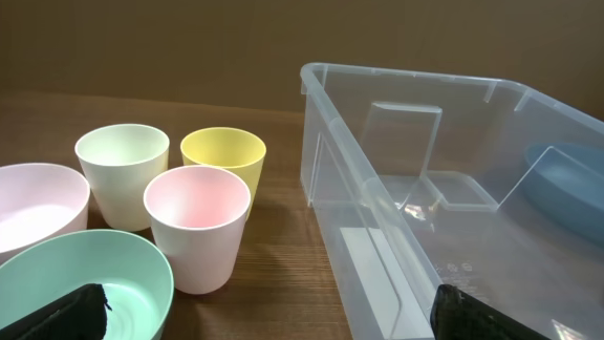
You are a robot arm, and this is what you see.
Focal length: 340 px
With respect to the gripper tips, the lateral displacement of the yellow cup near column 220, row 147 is 5.1 centimeters left.
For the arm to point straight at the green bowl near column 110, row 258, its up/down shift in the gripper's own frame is 9.7 centimeters down.
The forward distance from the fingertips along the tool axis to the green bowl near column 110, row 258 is 13.8 centimeters.
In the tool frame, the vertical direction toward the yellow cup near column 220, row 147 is down.
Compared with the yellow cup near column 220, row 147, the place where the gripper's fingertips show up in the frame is lower.
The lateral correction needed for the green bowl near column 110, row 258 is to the left.
